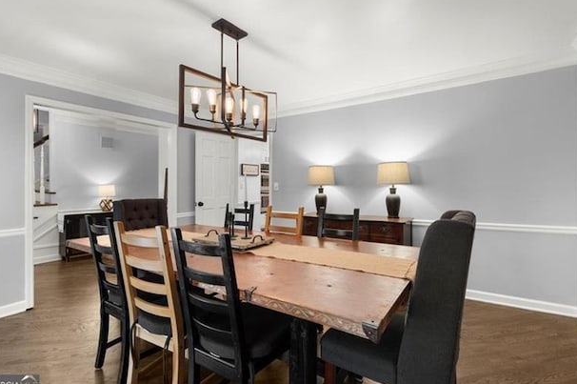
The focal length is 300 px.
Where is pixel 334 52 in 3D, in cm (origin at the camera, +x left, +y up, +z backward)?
(-43, 129, -280)

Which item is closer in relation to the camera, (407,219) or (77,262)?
(407,219)

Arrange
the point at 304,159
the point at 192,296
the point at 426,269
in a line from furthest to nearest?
the point at 304,159 → the point at 192,296 → the point at 426,269

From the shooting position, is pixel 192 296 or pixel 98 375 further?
pixel 98 375

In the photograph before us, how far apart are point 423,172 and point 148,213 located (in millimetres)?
3123

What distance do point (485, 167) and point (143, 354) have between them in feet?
11.7

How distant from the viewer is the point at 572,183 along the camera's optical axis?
2.84 m

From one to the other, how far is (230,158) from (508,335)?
4253mm

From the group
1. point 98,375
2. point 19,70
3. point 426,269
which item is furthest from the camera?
point 19,70

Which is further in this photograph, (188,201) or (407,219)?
(188,201)

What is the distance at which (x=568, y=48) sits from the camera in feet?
8.97

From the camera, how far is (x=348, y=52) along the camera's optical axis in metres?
2.80

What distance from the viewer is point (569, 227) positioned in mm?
2856

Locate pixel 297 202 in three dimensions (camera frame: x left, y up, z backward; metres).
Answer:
(-0.13, -0.16, -4.54)

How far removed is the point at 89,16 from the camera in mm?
2163

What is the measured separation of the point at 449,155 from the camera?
3.39 metres

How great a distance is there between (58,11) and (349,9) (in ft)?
6.75

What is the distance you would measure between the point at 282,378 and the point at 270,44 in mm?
2574

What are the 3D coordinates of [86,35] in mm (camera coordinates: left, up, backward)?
(1660, 1280, -2441)

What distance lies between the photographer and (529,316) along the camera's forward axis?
2851 millimetres

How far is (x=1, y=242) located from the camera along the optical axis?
9.42ft

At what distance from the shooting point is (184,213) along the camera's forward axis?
455 centimetres

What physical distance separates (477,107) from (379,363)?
3.04 metres
